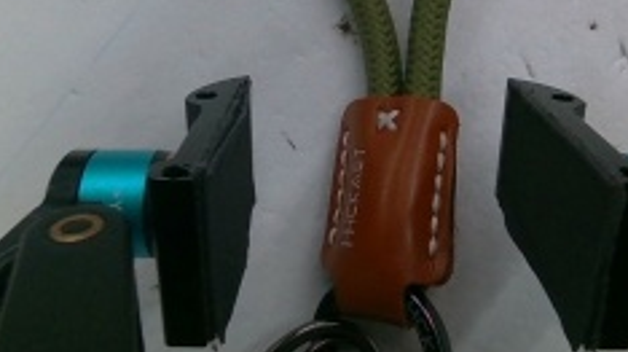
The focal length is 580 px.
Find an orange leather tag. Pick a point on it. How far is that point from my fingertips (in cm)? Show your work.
Where the fingertips would meet: pixel (375, 129), depth ~ 11.2 cm
Orange leather tag: pixel (387, 243), depth ~ 9.9 cm
Ahead = object depth - fingertip depth = 9.9 - 11.2 = -1.3 cm
Right of the fingertips ~ 0.1 cm
Down from the fingertips ~ 1.9 cm
Straight-line distance = sqrt(ahead**2 + right**2 + down**2) = sqrt((-1.3)**2 + 0.1**2 + 1.9**2) = 2.3 cm
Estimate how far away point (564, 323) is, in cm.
7.8
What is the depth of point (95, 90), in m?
0.122
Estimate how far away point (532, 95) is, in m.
0.088
